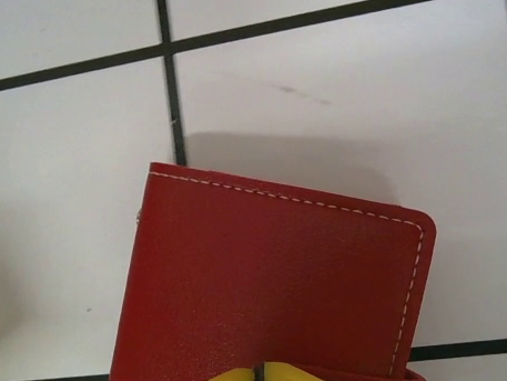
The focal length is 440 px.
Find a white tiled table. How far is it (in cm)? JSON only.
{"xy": [29, 181], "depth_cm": 14.3}
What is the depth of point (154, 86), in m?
0.14
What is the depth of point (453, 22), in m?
0.12
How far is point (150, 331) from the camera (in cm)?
11.6
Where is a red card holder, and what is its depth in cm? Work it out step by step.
Position in the image: (267, 281)
Edges: (125, 294), (411, 339)
Apparent span = sqrt((411 - 125)^2 + (339 - 294)^2) = 290 px
Actual span ≈ 7.4 cm
Distance from the camera = focal length * actual span / apparent span = 440 * 7.4 / 290 = 11.2 cm
